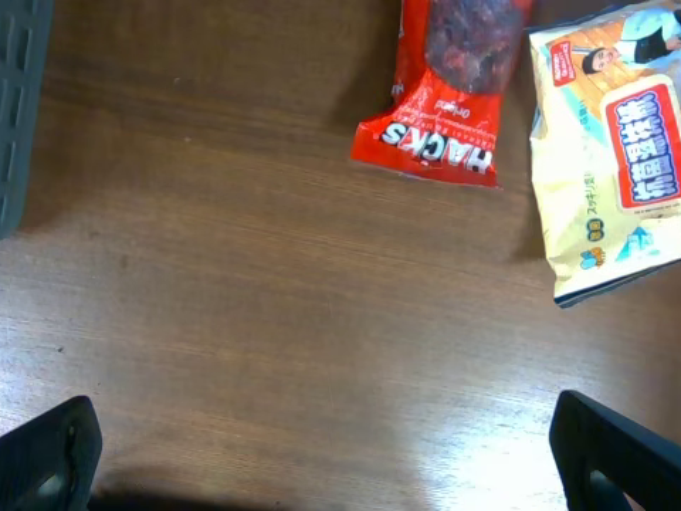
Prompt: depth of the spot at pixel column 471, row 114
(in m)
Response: 0.341

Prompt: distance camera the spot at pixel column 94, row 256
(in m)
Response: 0.363

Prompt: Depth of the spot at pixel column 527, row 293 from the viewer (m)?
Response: 0.397

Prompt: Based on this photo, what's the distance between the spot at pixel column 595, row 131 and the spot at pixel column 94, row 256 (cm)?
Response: 40.2

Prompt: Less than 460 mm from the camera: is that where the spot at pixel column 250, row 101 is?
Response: Yes.

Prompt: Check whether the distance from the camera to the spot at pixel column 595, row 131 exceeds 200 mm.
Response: Yes.

